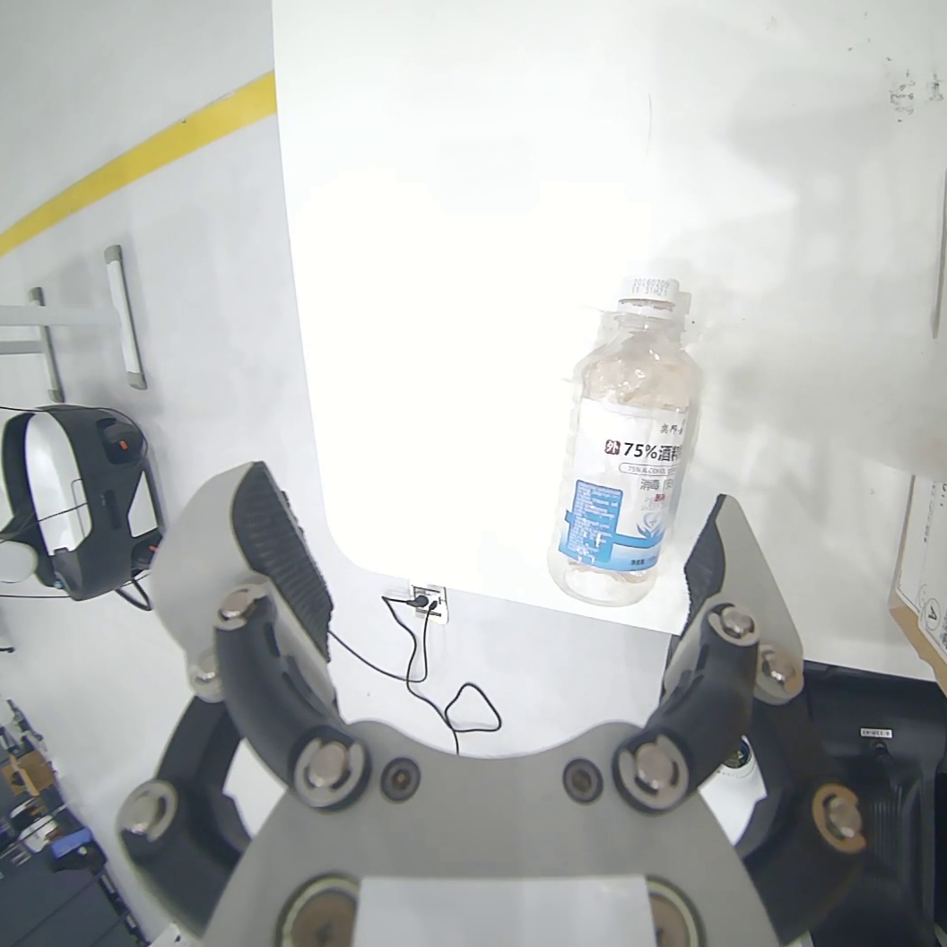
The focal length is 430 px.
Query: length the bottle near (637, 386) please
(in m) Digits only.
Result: 0.176
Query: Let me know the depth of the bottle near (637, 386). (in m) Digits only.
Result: 0.212
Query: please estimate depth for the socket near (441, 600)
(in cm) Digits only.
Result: 113.1
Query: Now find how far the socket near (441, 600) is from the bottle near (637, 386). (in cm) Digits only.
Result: 101.6
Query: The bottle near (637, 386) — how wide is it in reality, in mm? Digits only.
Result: 58
